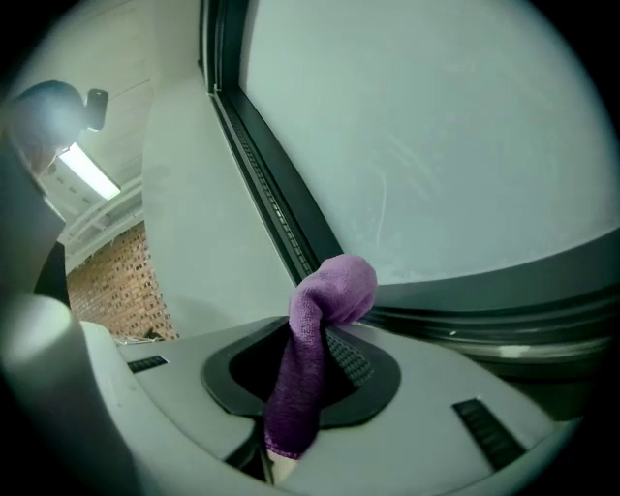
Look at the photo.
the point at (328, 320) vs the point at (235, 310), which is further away point at (235, 310)
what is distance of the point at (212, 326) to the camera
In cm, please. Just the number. 26.9
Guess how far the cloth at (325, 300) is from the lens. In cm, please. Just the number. 9.9
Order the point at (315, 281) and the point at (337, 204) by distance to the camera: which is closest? point at (315, 281)
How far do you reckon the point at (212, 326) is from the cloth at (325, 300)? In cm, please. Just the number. 31.9
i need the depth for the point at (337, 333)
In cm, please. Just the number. 8.2
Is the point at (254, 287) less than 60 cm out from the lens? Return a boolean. True
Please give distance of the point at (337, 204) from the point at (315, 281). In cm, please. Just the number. 16.9
